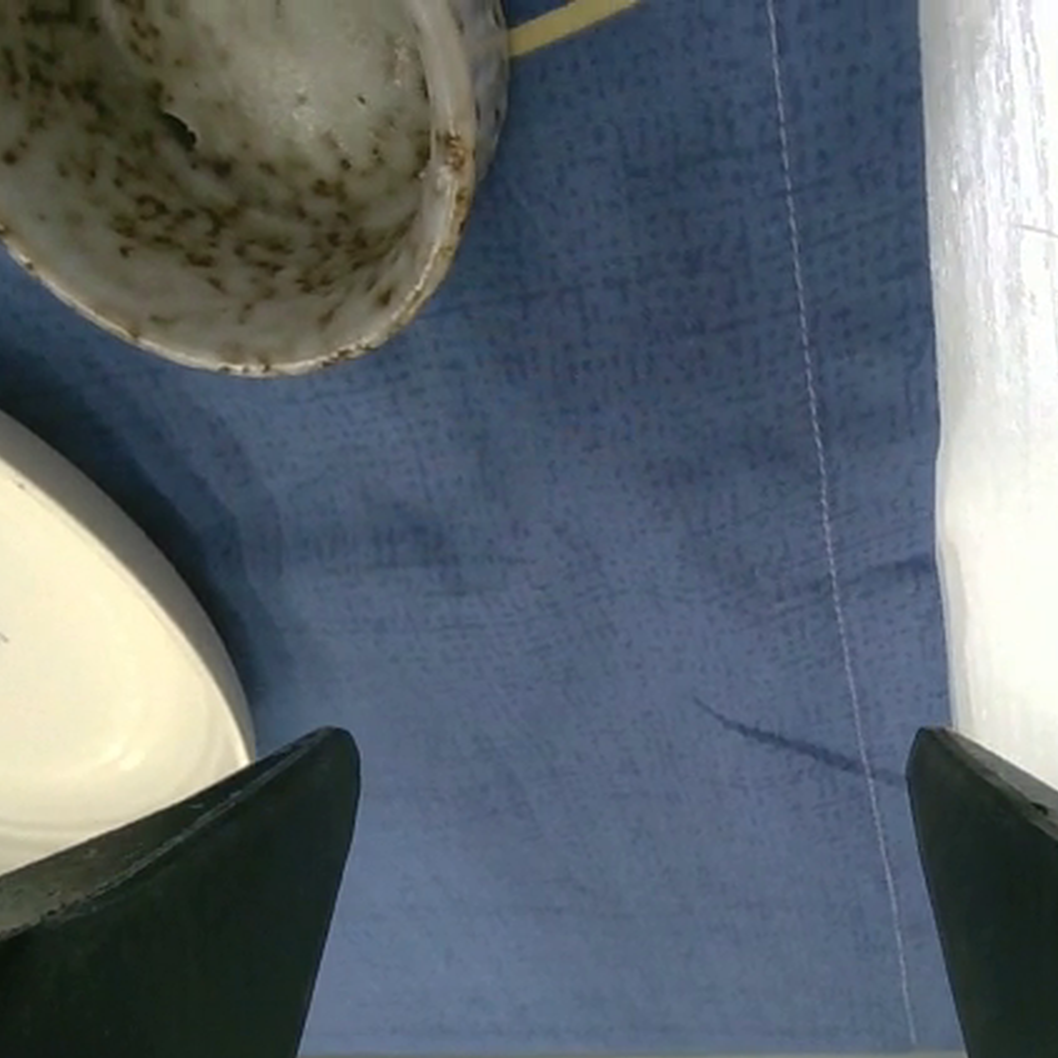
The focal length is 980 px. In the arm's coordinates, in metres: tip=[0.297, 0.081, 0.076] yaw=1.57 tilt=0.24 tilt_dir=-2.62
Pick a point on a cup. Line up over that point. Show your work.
Cup: pixel (206, 151)
Spot straight below the gripper: (667, 542)
Error right in the image: about -0.075 m
Error up in the image: about 0.069 m
Image right, in the arm's axes = (cos(yaw), sin(yaw)) = (cos(1.57), sin(1.57)) = (0.001, 1.000)
Image up, in the arm's axes = (-sin(yaw), cos(yaw)) = (-1.000, 0.001)
Move = error right * image right + error up * image up = -0.075 * (0.001, 1.000) + 0.069 * (-1.000, 0.001) = (-0.069, -0.075) m
New position = tip + move = (0.297, 0.081) + (-0.069, -0.075) = (0.228, 0.006) m
Length of the move = sqrt((-0.069)^2 + (-0.075)^2) = 0.102 m
Already lined up (within 0.02 m)? 0.102 >= 0.02, so no
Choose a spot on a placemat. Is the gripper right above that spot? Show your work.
Placemat: pixel (606, 501)
Spot straight below the gripper: (667, 542)
Error right in the image: about -0.012 m
Error up in the image: about 0.008 m
Image right, in the arm's axes = (cos(yaw), sin(yaw)) = (cos(1.57), sin(1.57)) = (0.001, 1.000)
Image up, in the arm's axes = (-sin(yaw), cos(yaw)) = (-1.000, 0.001)
Move = error right * image right + error up * image up = -0.012 * (0.001, 1.000) + 0.008 * (-1.000, 0.001) = (-0.008, -0.012) m
New position = tip + move = (0.297, 0.081) + (-0.008, -0.012) = (0.289, 0.069) m
Length of the move = sqrt((-0.008)^2 + (-0.012)^2) = 0.014 m
Lined up (within 0.02 m)? 0.014 < 0.02, so yes
